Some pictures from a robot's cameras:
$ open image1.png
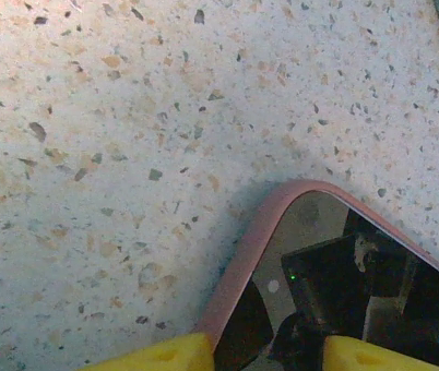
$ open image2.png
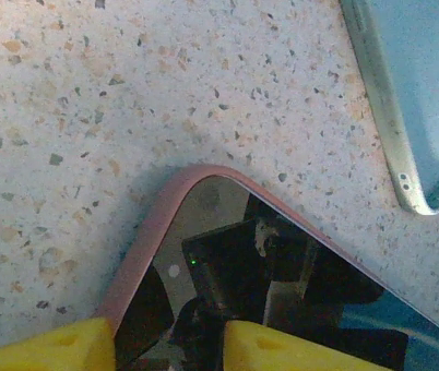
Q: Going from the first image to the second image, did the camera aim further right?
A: yes
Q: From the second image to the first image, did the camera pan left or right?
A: left
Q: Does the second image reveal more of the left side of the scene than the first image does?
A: no
